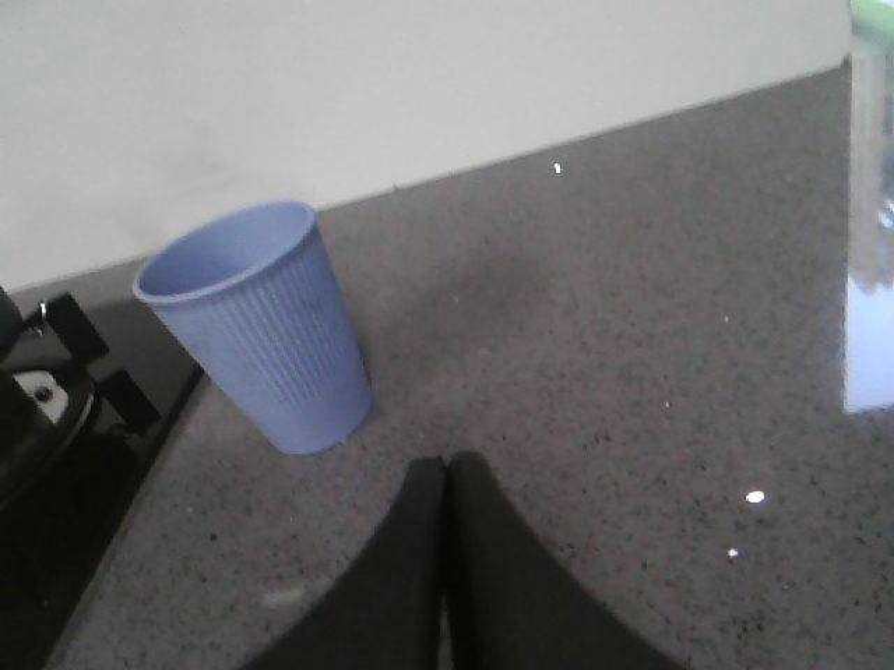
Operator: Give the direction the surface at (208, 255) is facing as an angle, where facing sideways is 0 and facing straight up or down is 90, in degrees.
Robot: 26
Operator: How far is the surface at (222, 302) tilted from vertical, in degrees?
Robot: 10
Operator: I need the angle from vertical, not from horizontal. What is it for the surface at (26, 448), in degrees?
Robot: 83
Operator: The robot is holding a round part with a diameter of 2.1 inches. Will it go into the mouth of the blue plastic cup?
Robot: yes
